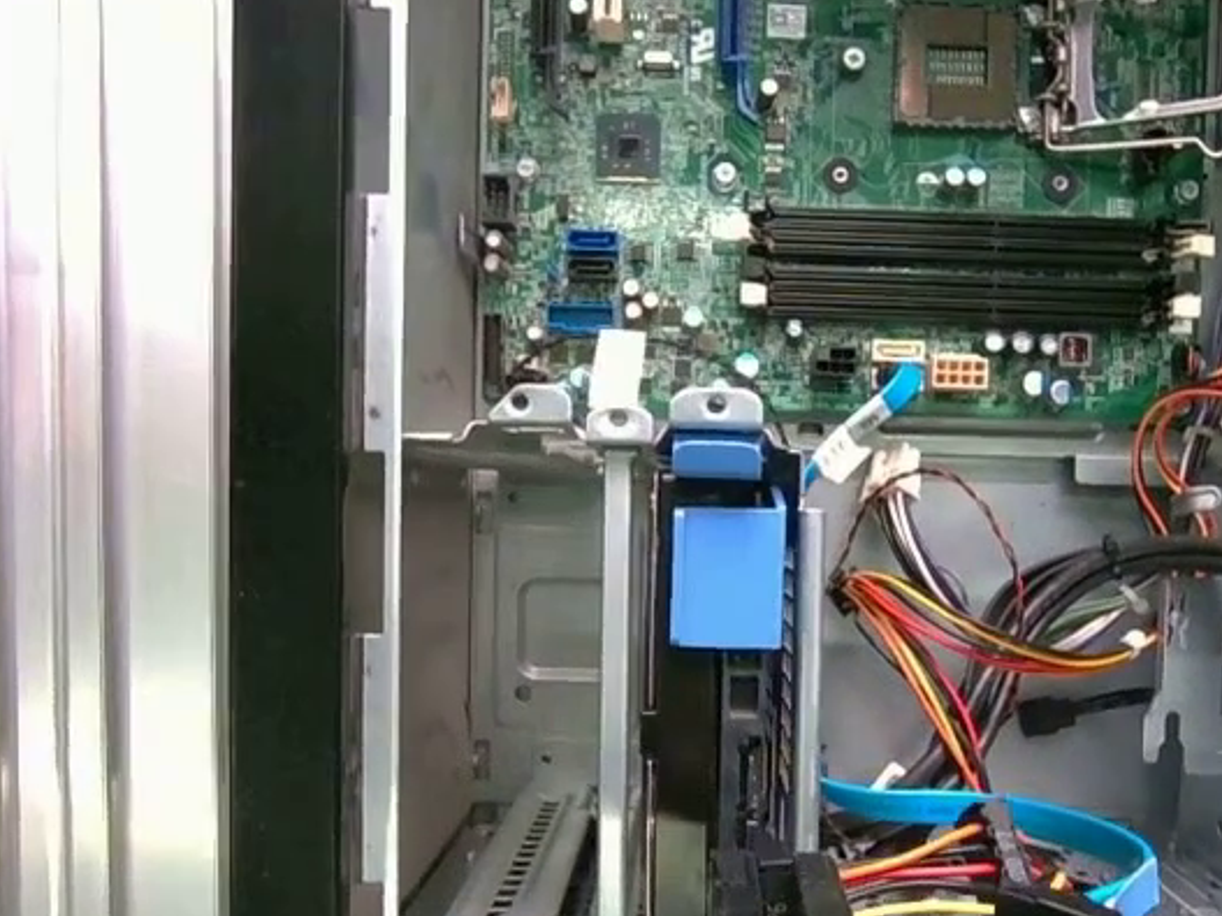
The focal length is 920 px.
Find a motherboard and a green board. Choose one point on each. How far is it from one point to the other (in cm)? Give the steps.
Motherboard: at (787, 175), depth ≈ 30.8 cm
Green board: at (555, 142), depth ≈ 30.5 cm
Difference in the image plane ≈ 7.8 cm
Depth difference = 30.8 - 30.5 = 0.3 cm
Total distance = √(difference in the image plane² + depth difference²) = √(7.8² + 0.3²) = 7.8 cm
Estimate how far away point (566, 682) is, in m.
0.327
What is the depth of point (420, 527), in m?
0.256
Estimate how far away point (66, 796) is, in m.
0.328
